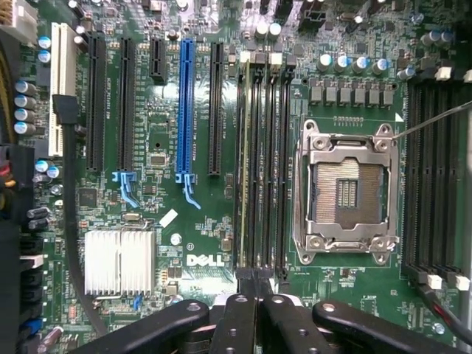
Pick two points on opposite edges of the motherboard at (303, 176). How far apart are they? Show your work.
Real span ~ 30.6 cm
Edge pixels: (32, 176), (464, 176)
Span in pixels = 464 - 32 = 432 px
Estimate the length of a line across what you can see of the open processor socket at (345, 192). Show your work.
Real span ~ 8.3 cm
Edge pixels: (345, 135), (345, 252)
Span in pixels = 252 - 135 = 117 px
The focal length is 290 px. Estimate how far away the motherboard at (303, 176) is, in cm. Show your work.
Distance from the camera = focal length * real span / span in pixels = 290 * 30.6 / 432 = 20.5 cm
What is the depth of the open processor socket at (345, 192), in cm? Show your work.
Distance from the camera = focal length * real span / span in pixels = 290 * 8.3 / 117 = 20.6 cm
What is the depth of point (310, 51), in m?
0.207
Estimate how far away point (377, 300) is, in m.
0.212
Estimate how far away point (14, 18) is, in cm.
17.6
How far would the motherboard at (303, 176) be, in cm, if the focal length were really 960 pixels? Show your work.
Distance from the camera = focal length * real span / span in pixels = 960 * 30.6 / 432 = 68.0 cm
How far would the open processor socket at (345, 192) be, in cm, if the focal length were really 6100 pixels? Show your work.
Distance from the camera = focal length * real span / span in pixels = 6100 * 8.3 / 117 = 432.7 cm
